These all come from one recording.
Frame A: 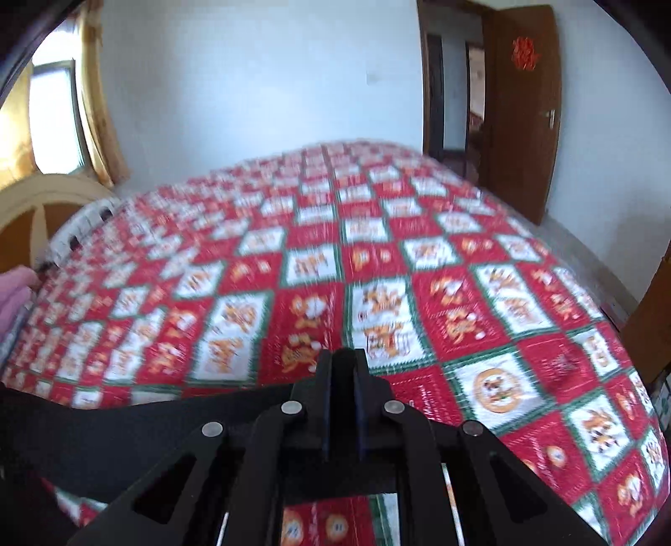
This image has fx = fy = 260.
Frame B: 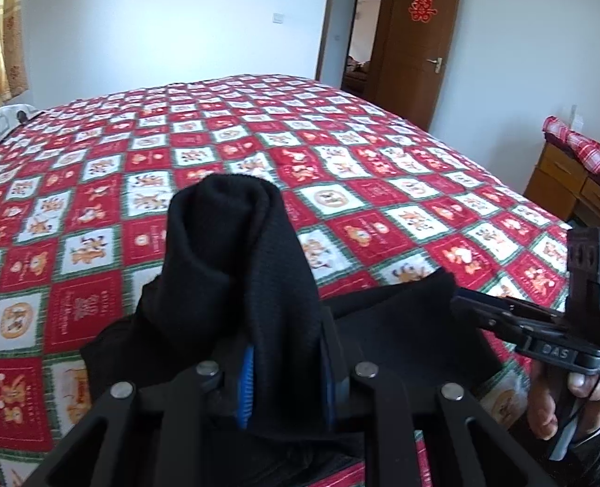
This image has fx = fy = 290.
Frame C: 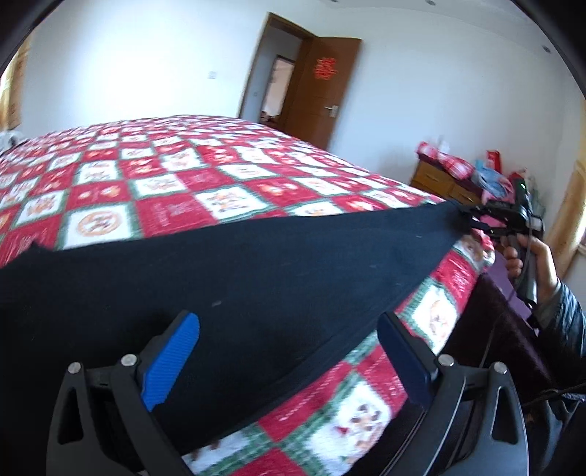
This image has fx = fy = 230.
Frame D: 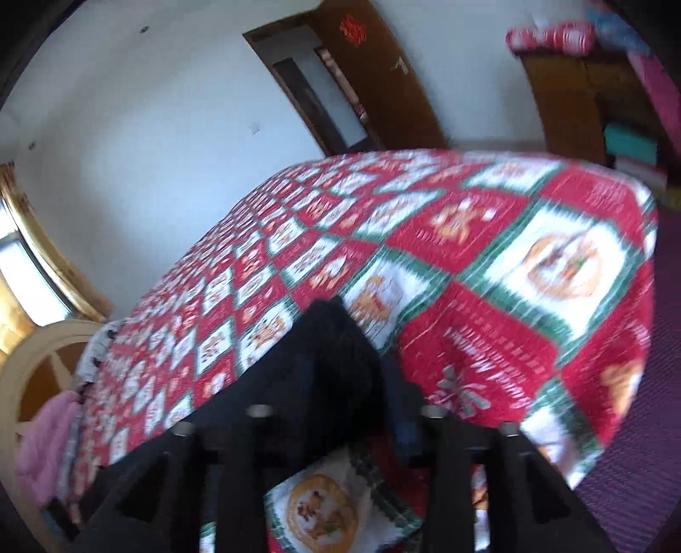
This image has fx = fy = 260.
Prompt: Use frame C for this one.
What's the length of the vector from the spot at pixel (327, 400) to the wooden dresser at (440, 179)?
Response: Somewhere around 1789mm.

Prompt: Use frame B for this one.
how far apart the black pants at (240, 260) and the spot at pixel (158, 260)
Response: It's about 236mm.

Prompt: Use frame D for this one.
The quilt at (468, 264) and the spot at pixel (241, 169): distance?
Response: They're about 2476mm apart.

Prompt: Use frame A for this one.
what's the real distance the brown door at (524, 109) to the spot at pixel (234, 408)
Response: 2560mm or so.

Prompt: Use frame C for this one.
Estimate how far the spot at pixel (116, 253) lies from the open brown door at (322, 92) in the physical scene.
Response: About 2969mm.

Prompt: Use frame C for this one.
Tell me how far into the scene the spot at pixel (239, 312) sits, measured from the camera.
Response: Estimated at 144mm.

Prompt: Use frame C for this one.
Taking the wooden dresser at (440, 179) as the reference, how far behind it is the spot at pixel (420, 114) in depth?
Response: 304mm farther.

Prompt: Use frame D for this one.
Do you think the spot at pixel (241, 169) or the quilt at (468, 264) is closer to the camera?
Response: It looks like the quilt at (468, 264) is nearer.

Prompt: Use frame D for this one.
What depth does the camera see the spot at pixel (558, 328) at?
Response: Somewhere near 90mm.

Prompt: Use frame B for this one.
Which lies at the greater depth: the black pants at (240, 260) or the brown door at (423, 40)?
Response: The brown door is further.

